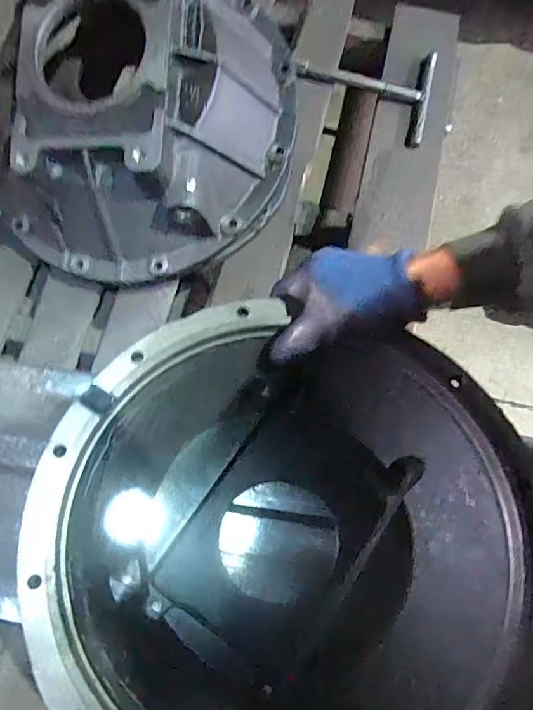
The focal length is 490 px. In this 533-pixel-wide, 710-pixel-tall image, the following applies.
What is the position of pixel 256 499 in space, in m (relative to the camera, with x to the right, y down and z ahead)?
(-0.010, 0.150, 0.482)

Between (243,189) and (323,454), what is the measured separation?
1.065ft

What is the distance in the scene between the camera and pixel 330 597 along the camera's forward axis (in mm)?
433

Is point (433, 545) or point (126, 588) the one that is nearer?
point (126, 588)

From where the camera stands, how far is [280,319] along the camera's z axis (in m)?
0.429

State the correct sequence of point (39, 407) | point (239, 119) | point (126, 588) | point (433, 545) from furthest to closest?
point (239, 119) > point (39, 407) > point (433, 545) > point (126, 588)

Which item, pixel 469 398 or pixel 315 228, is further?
pixel 315 228

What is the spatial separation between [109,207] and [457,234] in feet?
1.750

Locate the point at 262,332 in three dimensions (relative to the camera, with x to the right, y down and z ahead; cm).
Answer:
(-0.4, -1.7, 43.4)

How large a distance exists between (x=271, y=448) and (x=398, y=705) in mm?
244

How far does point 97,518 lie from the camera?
0.387 m

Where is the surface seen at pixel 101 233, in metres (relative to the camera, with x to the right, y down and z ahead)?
(-0.189, -0.135, 0.569)

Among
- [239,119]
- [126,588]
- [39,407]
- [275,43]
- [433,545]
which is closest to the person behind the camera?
[126,588]

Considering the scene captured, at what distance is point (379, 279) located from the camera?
1.309 feet

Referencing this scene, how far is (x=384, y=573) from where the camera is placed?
0.433 m

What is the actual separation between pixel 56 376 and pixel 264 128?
0.364 m

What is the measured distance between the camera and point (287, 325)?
0.430m

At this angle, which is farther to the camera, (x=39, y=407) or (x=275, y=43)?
(x=275, y=43)

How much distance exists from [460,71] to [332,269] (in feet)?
2.153

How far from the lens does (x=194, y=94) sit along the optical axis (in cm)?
54.4

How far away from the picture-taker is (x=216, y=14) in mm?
570

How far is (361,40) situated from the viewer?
0.834 metres

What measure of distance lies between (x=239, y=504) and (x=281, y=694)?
17.4 cm
